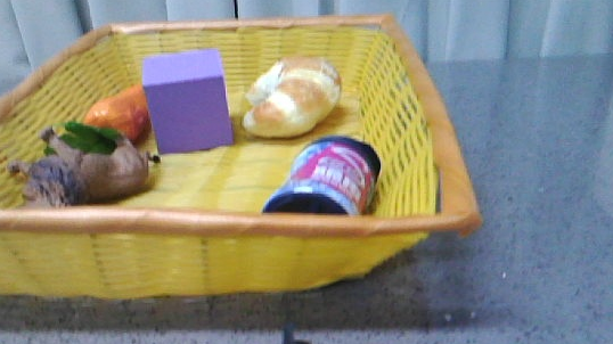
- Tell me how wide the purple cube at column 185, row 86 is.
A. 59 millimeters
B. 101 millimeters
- A.
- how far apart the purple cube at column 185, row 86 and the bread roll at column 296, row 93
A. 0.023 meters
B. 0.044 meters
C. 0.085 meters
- C.
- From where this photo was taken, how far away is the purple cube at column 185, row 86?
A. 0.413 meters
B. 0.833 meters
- A.
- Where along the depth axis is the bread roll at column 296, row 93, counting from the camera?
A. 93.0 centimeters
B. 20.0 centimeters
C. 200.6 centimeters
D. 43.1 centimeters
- D.
